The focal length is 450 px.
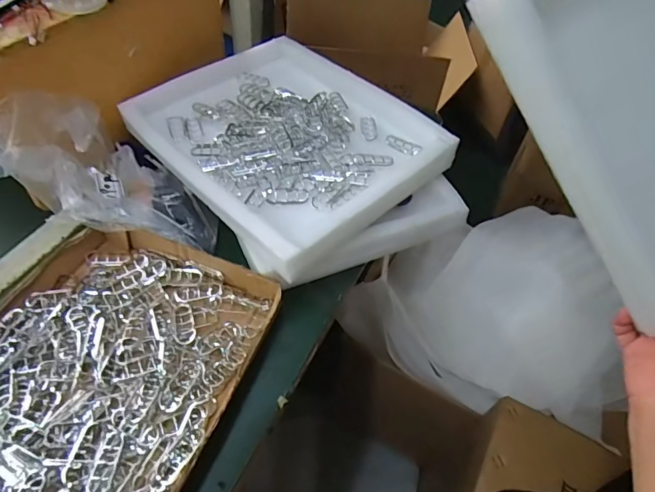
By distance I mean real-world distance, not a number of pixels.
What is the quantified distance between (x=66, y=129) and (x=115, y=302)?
21.4 cm

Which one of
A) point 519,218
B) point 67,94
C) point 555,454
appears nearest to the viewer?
point 67,94

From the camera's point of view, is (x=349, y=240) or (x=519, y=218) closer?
(x=349, y=240)

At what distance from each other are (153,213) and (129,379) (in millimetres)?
197

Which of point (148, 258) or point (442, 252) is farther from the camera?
point (442, 252)

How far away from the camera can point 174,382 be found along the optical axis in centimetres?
45.0

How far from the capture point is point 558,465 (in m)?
0.65

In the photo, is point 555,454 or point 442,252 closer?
point 555,454

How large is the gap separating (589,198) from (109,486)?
1.555ft

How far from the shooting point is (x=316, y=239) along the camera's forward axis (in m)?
0.47

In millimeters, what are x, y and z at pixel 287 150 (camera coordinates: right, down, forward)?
(-51, -120, 567)

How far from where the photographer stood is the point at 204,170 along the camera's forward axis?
545 mm

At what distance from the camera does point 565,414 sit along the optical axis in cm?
84.3

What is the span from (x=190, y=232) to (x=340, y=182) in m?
0.19

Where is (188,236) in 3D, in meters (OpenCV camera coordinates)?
(-0.167, -0.011, 0.547)

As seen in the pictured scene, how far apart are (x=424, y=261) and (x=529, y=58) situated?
0.69 metres

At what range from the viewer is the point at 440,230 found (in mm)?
564

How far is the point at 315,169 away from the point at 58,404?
1.199 feet

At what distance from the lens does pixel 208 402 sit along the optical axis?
441 mm

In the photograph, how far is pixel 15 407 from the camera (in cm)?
41.8

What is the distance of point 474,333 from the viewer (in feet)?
3.15

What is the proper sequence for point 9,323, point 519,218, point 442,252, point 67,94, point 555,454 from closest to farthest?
point 9,323, point 67,94, point 555,454, point 519,218, point 442,252

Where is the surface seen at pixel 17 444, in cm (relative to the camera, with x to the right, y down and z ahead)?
(-27.1, 17.3, 39.7)
